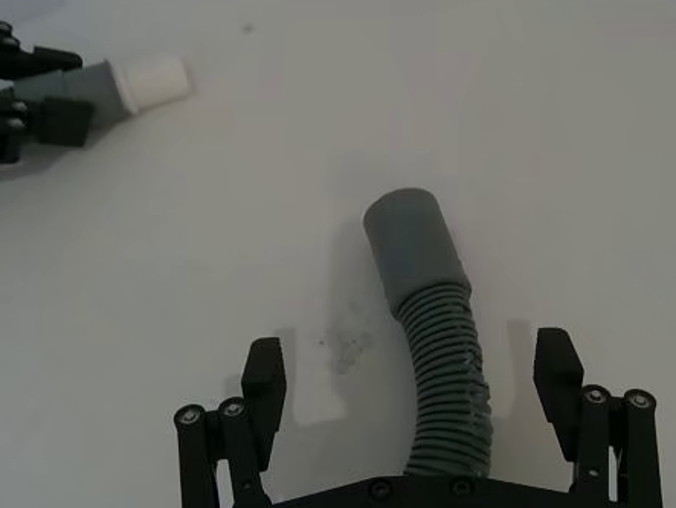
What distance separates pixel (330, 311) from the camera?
8.0 in
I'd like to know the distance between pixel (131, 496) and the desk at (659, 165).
8.5 in
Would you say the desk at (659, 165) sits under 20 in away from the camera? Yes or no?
yes
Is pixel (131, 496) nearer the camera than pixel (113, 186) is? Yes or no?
yes
